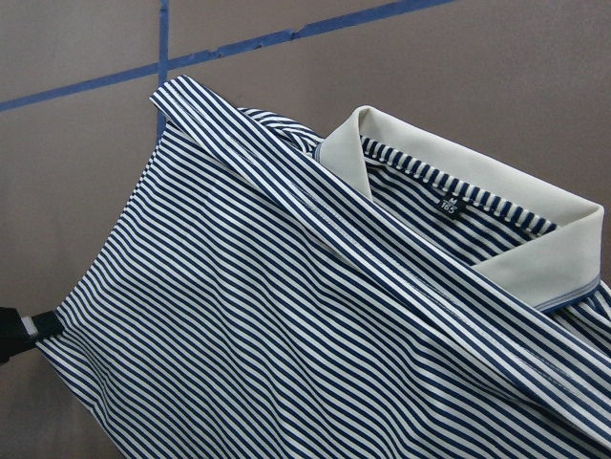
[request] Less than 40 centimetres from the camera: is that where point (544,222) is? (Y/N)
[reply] Y
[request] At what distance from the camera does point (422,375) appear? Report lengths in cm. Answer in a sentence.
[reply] The range from the camera to point (422,375) is 24.3 centimetres.
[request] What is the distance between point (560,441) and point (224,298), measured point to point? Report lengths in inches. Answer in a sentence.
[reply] Going straight from point (560,441) to point (224,298) covers 8.4 inches.
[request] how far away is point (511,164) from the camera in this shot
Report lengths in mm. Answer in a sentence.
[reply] From the lens, point (511,164) is about 272 millimetres away.
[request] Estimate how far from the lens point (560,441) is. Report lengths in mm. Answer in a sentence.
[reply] The depth of point (560,441) is 216 millimetres.
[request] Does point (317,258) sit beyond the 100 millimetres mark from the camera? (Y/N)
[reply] Y
